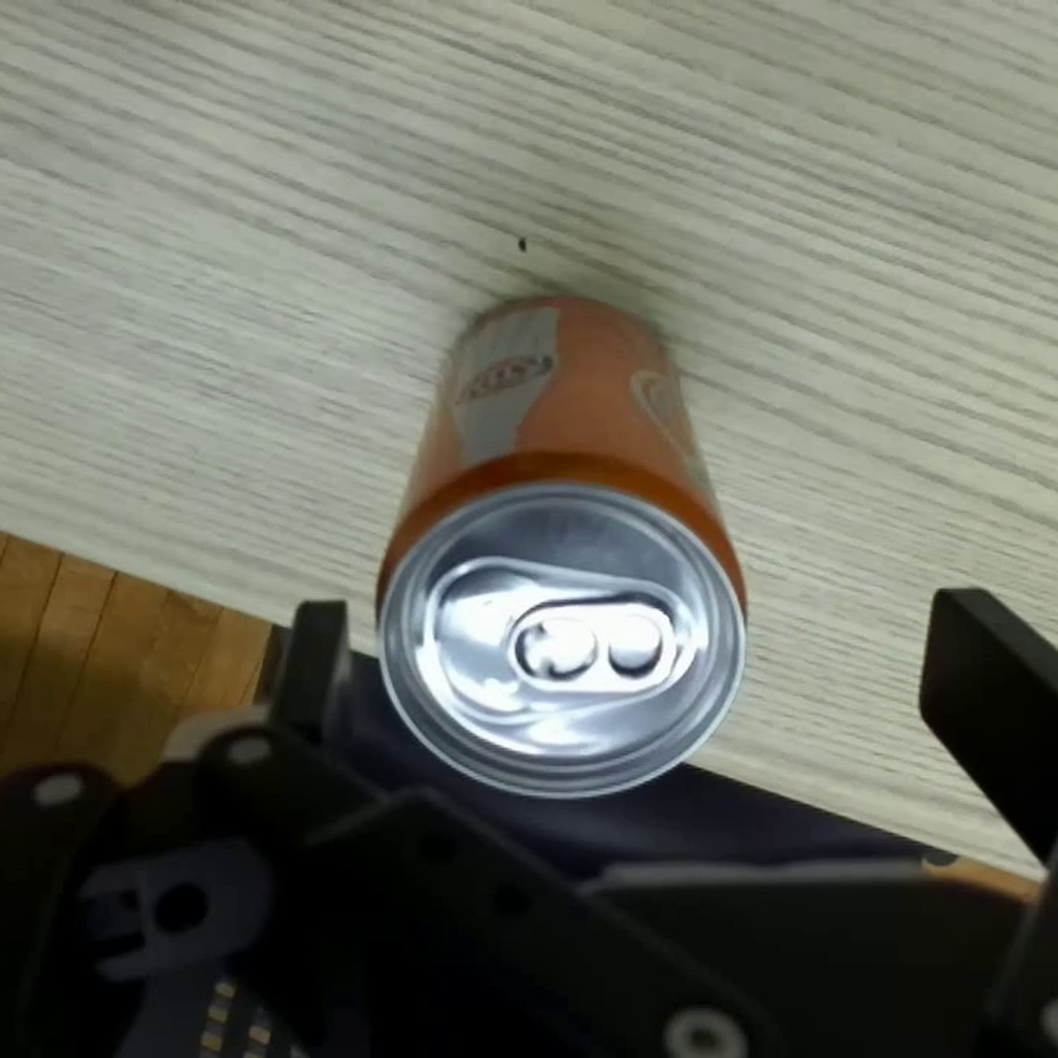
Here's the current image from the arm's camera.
Query: How far should the jaws open to grab the shiny silver lid? Tell me briefly.
Result: Approximately 53 mm.
Query: From where this photo was taken, how far away is the shiny silver lid? Tell me briefly.
Result: It's 156 mm away.
